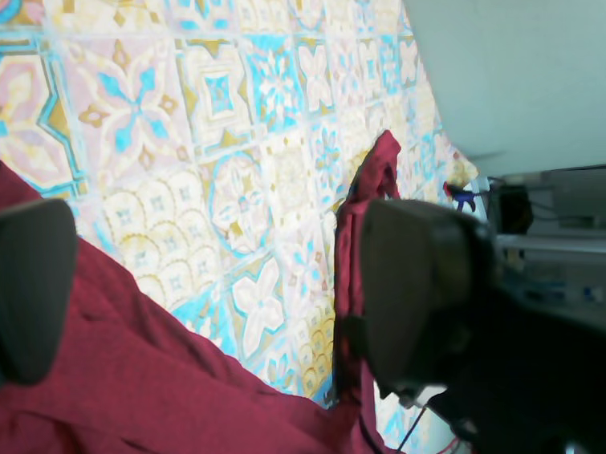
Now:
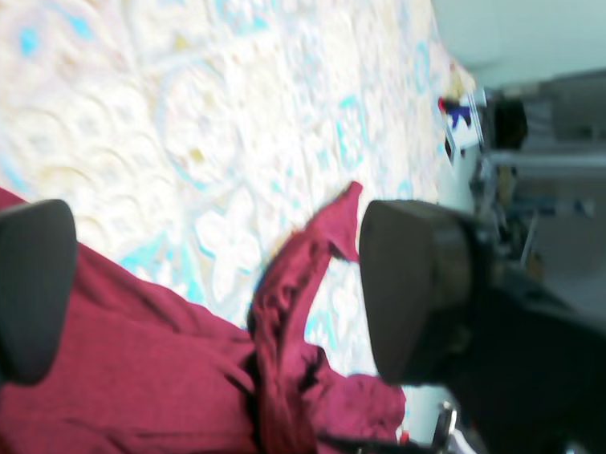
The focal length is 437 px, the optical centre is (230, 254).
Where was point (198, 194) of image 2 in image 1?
[236, 261]
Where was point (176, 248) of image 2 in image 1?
[215, 306]
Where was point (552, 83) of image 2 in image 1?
[552, 172]
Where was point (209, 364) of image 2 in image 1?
[239, 410]
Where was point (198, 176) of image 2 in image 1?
[236, 246]
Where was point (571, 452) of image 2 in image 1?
on the gripper
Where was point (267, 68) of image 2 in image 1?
[294, 158]
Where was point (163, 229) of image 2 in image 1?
[207, 289]
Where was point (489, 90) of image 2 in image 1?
[492, 178]
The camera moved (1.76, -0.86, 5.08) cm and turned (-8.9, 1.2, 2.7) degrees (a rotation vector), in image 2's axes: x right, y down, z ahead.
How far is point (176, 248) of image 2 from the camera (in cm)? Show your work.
Same point in image 1: (215, 306)
Lens distortion: small
Without the rotation = (215, 306) rotated by (8.9, -1.2, -2.7) degrees = (207, 239)
Shift in x = 207 - 176 = 31 px
Pixels from centre = 207 - 230 = -23 px
Depth = (focal length × move right - pixels from centre × move ahead) / shift = (437 × 1.76 - (-23) × 5.08) / 31 = (769.12 - (-116.84)) / 31 = 885.96 / 31 = 28.6 cm
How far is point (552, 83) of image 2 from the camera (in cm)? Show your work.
Same point in image 1: (552, 172)
Lens distortion: small
Without the rotation = (552, 172) rotated by (8.9, -1.2, -2.7) degrees = (546, 85)
Shift in x = 546 - 552 = -6 px, too small to triangulate
Depth ≈ 112.3 cm
